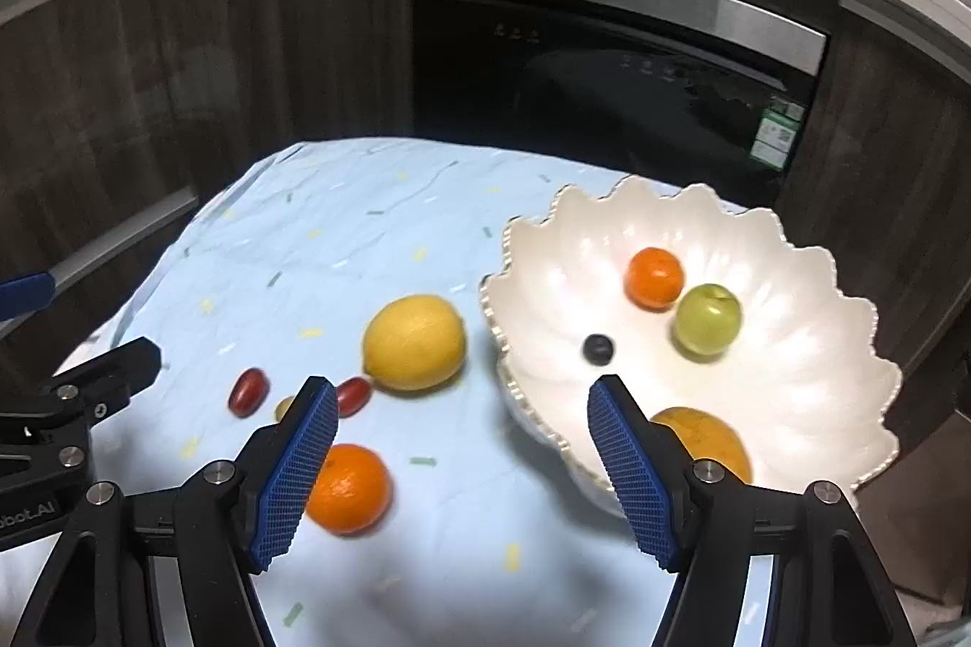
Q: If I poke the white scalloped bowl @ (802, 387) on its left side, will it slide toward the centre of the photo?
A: No.
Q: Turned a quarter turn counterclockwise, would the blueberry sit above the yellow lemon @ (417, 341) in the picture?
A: Yes.
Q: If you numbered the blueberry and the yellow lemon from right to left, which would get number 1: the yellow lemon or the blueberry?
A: The blueberry.
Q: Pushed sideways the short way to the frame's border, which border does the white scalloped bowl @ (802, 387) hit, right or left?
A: Right.
